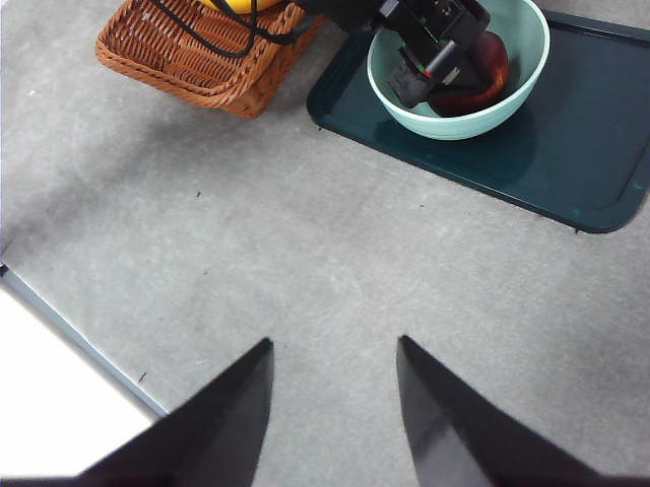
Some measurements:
TCP correction for the teal ceramic bowl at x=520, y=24 ... 129 millimeters to the right, 97 millimeters up
fingertip distance (the basket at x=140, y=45) ... 444 millimeters
fingertip move to the dark green tray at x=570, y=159 ... 163 millimeters to the right, 10 millimeters up, 213 millimeters forward
forward reach from the jaw tips to the teal ceramic bowl ... 247 millimeters
